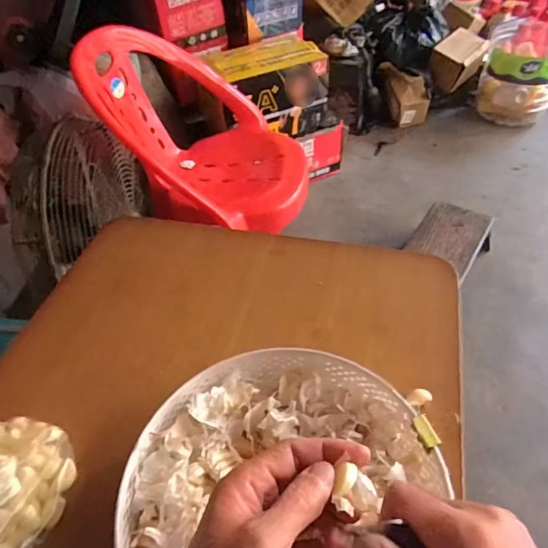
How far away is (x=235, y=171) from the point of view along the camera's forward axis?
1.11m

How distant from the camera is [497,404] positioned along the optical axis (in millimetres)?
906

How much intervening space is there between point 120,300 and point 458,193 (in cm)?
119.4

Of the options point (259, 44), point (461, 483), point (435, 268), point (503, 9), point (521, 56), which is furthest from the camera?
point (503, 9)

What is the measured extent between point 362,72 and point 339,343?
4.447ft

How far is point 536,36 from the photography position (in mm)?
1832

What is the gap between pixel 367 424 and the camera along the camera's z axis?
38.2cm

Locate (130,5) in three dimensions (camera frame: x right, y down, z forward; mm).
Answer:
(-375, -702, 1198)

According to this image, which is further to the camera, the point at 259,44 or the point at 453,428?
the point at 259,44

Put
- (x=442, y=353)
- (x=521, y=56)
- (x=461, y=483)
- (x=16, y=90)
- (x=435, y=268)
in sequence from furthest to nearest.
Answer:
(x=521, y=56), (x=16, y=90), (x=435, y=268), (x=442, y=353), (x=461, y=483)

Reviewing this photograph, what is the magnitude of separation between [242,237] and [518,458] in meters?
0.65

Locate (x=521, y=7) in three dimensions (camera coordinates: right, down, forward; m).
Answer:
(1.093, -1.175, 2.022)

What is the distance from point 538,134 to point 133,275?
1696 millimetres

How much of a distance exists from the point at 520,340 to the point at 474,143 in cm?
92.7

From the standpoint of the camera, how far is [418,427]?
35.0 centimetres

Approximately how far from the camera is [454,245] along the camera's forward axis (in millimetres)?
1083

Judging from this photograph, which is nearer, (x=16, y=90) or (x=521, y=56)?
(x=16, y=90)

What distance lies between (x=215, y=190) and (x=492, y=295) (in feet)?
2.29

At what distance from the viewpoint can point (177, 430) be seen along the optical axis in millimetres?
380

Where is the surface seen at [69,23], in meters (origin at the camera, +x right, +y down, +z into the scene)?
(-0.444, -0.543, 0.991)

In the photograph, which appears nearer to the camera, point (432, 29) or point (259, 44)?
point (259, 44)

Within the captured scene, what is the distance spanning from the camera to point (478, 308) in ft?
3.44

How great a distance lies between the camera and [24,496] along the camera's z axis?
0.36 metres
